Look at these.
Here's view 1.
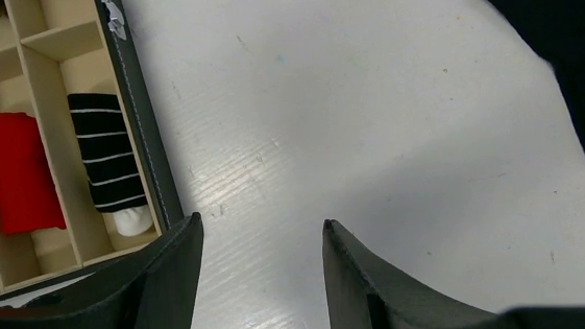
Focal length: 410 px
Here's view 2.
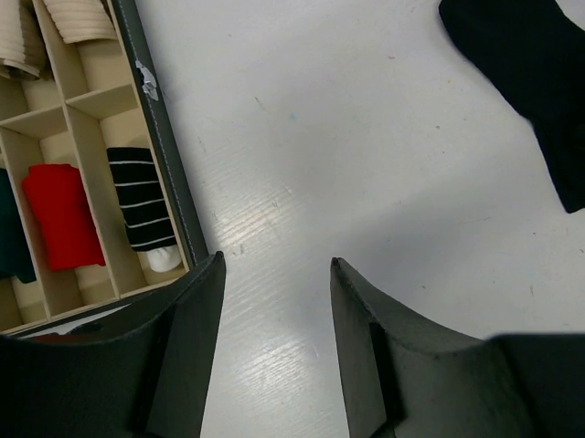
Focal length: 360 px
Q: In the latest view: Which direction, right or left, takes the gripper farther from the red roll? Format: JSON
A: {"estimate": "right"}
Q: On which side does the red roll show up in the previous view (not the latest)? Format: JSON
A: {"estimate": "left"}
